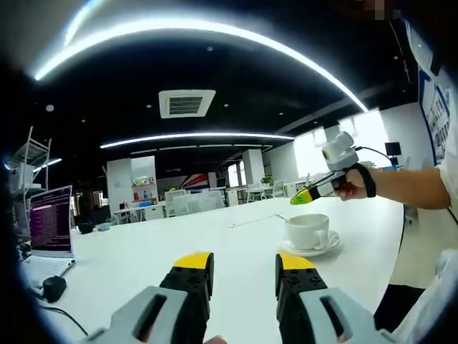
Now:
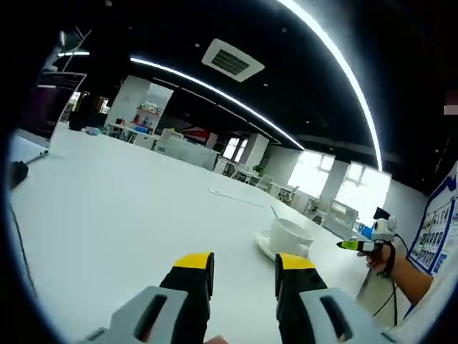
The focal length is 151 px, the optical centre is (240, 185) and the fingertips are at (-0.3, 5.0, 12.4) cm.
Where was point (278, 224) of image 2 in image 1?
[289, 225]
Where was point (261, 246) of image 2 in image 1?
[287, 250]
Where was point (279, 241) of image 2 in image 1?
[298, 237]
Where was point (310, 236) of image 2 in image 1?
[325, 218]
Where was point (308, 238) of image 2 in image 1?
[321, 221]
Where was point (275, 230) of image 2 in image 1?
[290, 231]
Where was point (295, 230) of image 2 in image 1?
[308, 220]
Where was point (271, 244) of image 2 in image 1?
[294, 244]
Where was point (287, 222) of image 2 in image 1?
[298, 218]
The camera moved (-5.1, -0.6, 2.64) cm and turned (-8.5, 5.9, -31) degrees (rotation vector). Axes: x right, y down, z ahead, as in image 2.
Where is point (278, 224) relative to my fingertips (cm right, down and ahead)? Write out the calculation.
In image 1: (289, 225)
Lens distortion: small
Without the rotation = (289, 225) rotated by (8.5, -5.9, 31) degrees = (251, 216)
Disparity in x = 251 - 278 = -27 px
Pixels from centre = 251 - 240 = 11 px
Depth = (focal length × move right - pixels from centre × move ahead) / disparity = (151 × (-5.1) - 11 × 2.64) / (-27) = (-770.1 - 29.04) / (-27) = -799.14 / (-27) = 29.6 cm
Right of the camera ≈ 7.7 cm
Down from the camera ≈ 8.0 cm
From the fingertips = (right, down, depth) - fingertips = (7.7, 8.0, 29.6) - (-0.3, 5.0, 12.4) = (8.0, 3.0, 17.2) cm
Between the fingers? no
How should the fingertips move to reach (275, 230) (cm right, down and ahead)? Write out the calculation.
In image 1: (290, 231)
Lens distortion: small
Without the rotation = (290, 231) rotated by (8.5, -5.9, 31) degrees = (249, 222)
Disparity in x = 249 - 275 = -26 px
Pixels from centre = 249 - 240 = 9 px
Depth = (focal length × move right - pixels from centre × move ahead) / disparity = (151 × (-5.1) - 9 × 2.64) / (-26) = (-770.1 - 23.76) / (-26) = -793.86 / (-26) = 30.5 cm
Right of the camera ≈ 7.3 cm
Down from the camera ≈ 9.4 cm
From the fingertips = (right, down, depth) - fingertips = (7.3, 9.4, 30.5) - (-0.3, 5.0, 12.4) = (7.6, 4.4, 18.1) cm
Between the fingers? no
